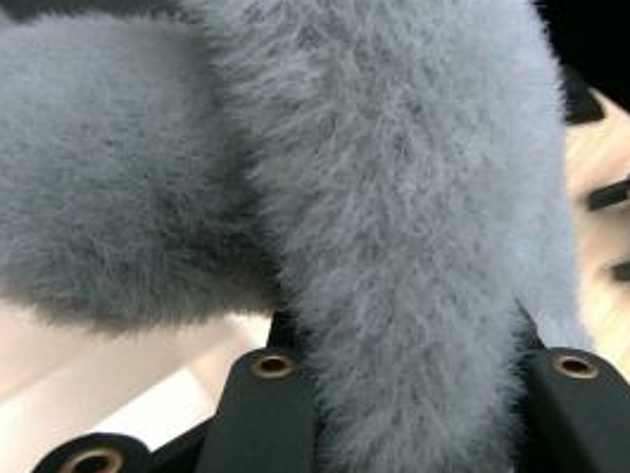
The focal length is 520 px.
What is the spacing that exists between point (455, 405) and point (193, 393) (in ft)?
0.997

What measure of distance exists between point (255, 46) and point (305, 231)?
0.027 meters

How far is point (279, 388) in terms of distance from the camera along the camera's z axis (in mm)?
71

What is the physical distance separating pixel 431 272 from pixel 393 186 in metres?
0.013

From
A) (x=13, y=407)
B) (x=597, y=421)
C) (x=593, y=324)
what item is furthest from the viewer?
(x=593, y=324)

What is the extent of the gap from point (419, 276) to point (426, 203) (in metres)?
0.010

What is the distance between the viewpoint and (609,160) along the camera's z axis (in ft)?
1.830

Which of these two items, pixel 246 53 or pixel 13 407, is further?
pixel 13 407

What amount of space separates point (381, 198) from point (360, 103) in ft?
0.044

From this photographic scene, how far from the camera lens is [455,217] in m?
0.072

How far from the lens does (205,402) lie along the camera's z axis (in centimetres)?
34.4

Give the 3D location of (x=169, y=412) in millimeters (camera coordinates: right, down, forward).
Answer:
(-94, 115, 338)

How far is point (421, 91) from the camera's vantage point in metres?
0.071

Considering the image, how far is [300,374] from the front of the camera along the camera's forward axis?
0.074 m

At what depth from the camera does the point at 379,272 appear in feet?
0.238

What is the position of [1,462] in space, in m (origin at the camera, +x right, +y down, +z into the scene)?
(-0.184, 0.133, 0.310)

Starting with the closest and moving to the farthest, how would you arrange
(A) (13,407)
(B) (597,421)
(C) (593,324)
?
1. (B) (597,421)
2. (A) (13,407)
3. (C) (593,324)

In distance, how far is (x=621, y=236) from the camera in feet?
1.621

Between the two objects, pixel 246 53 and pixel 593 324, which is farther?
pixel 593 324

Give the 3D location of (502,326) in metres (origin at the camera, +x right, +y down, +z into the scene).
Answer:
(0.027, 0.013, 0.073)

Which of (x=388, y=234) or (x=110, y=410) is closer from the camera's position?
(x=388, y=234)

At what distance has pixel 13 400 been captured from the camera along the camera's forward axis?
1.076 ft
